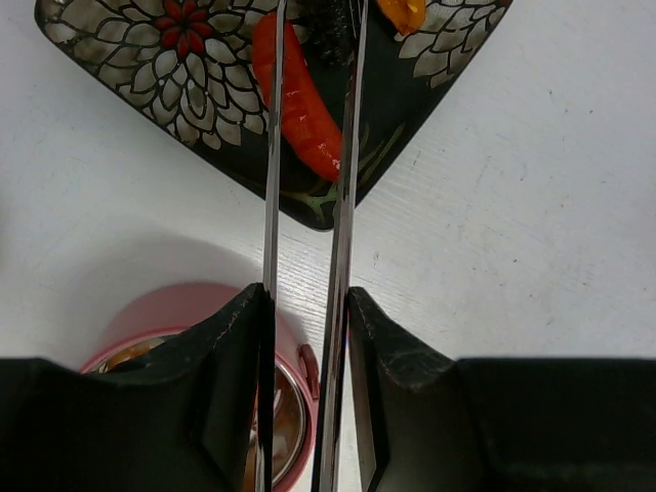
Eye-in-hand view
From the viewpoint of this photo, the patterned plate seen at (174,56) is 0.22 m away.
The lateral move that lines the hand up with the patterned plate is 0.08 m left.
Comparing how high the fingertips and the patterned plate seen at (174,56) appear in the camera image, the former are lower.
